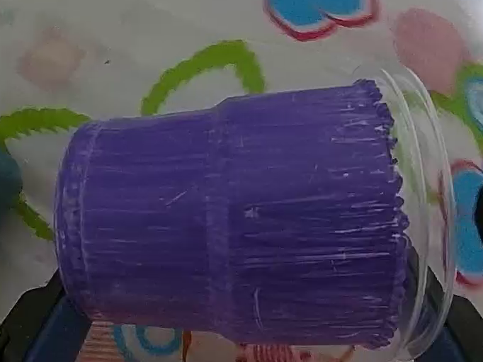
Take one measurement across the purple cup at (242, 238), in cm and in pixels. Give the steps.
Physical span: about 5.5 cm
Edge pixels: (225, 100), (256, 345)
Apparent span = sqrt((256 - 225)^2 + (345 - 100)^2) = 247 px
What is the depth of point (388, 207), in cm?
7.4
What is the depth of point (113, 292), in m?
0.084
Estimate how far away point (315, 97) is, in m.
0.091
